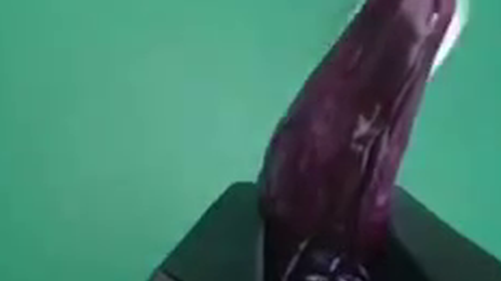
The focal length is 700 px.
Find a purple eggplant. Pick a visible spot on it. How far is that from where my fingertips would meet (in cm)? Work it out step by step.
Where the fingertips would meet: at (321, 213), depth ~ 10.9 cm
Purple eggplant: at (331, 163), depth ~ 9.0 cm
Ahead = object depth - fingertip depth = 9.0 - 10.9 = -1.9 cm
Right of the fingertips ~ -0.1 cm
Down from the fingertips ~ -1.0 cm
Total distance = sqrt(ahead**2 + right**2 + down**2) = sqrt((-1.9)**2 + (-0.1)**2 + (-1.0)**2) = 2.1 cm
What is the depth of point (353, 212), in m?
0.090
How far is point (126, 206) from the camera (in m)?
0.212
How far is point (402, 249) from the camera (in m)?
0.084
